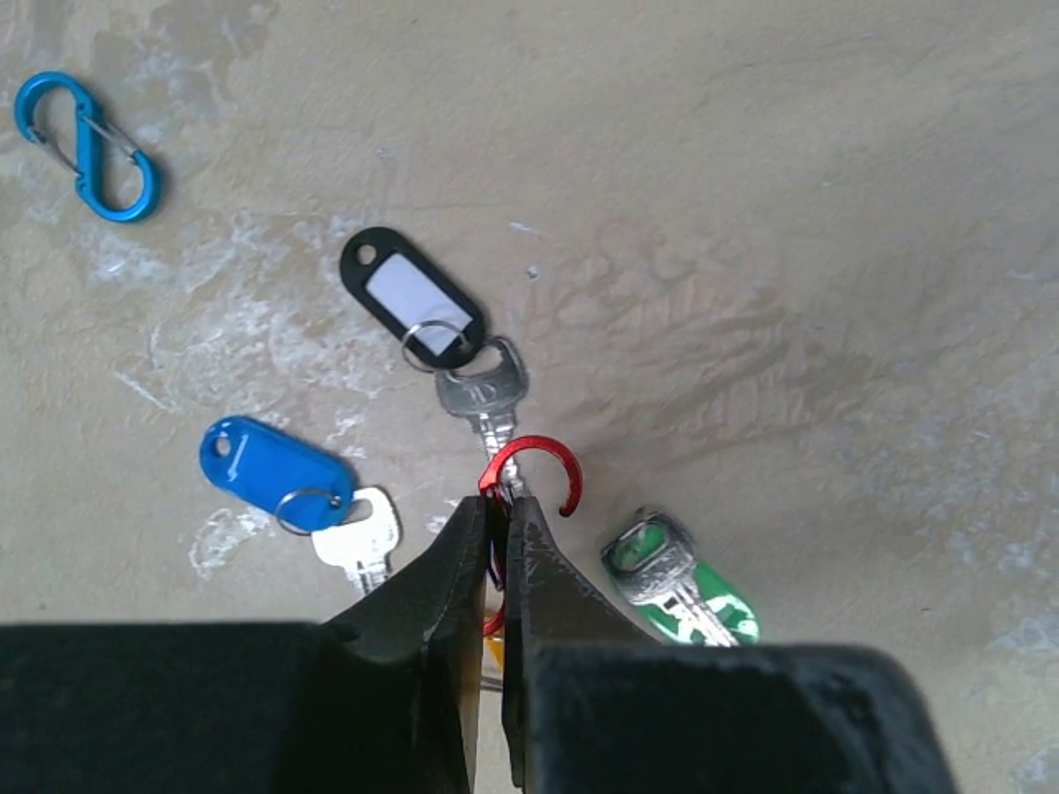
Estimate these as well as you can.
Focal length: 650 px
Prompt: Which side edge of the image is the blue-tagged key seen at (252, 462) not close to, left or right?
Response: right

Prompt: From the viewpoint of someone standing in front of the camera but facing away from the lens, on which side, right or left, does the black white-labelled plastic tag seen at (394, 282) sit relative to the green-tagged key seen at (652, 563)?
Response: left

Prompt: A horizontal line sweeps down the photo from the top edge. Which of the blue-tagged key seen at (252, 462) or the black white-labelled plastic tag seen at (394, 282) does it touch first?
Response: the black white-labelled plastic tag

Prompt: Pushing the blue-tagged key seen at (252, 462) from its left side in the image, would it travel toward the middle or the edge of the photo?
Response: the middle

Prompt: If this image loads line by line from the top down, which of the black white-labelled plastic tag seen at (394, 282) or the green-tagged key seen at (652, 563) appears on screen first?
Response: the black white-labelled plastic tag

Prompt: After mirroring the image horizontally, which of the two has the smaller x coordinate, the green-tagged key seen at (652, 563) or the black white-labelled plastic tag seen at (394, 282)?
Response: the green-tagged key

